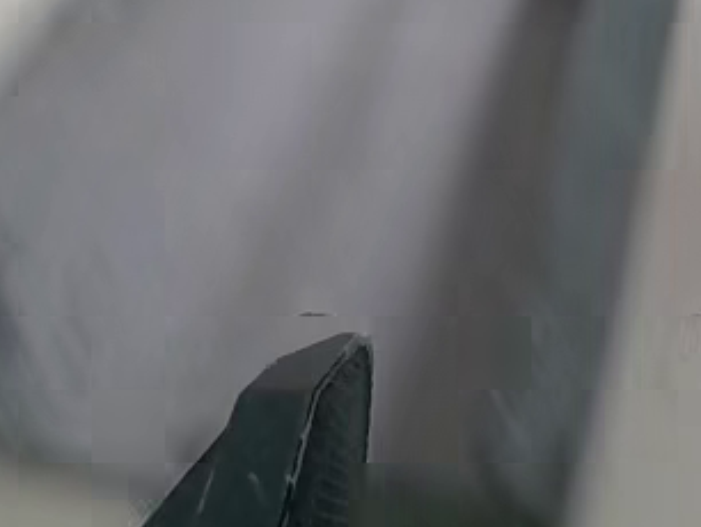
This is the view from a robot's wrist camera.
is the camera less than 9 cm away from point x=466, y=26
Answer: no
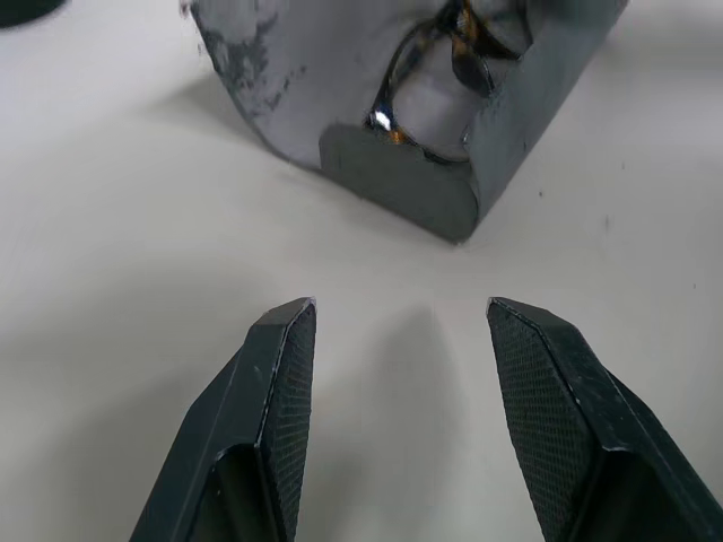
is the camera less than 7 cm away from point x=365, y=412
Answer: no
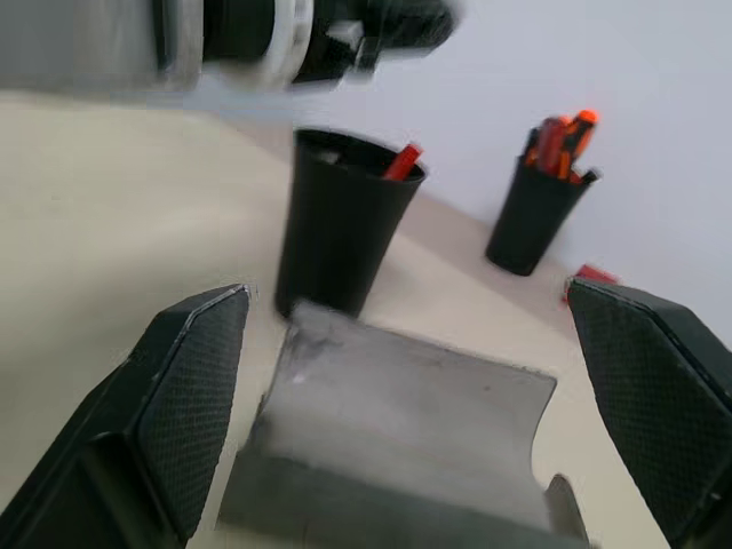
is the camera less than 3 cm away from point x=665, y=522
Answer: no
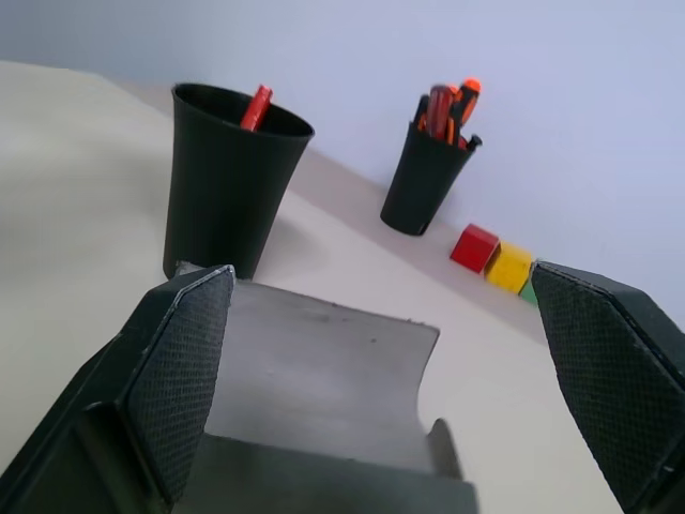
is the camera less than 20 cm away from point x=429, y=236
Answer: no
